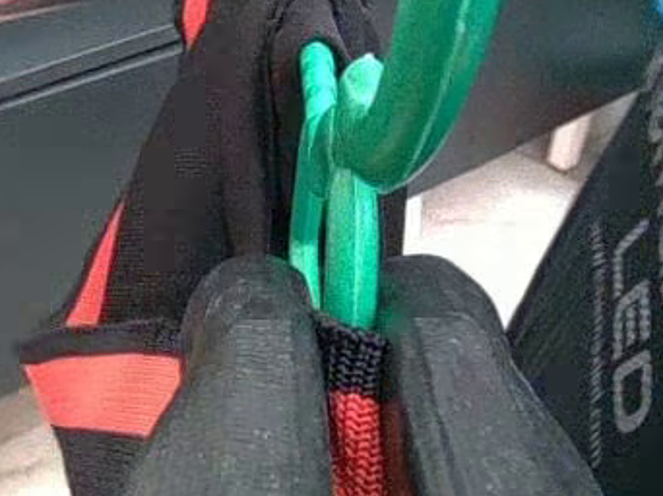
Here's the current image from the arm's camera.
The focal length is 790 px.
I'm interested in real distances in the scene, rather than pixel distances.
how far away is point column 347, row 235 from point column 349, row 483 2.7 cm
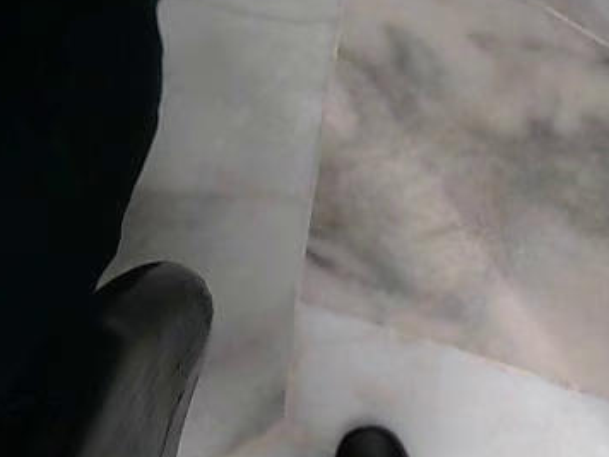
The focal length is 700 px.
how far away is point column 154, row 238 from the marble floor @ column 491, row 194 30.8 cm
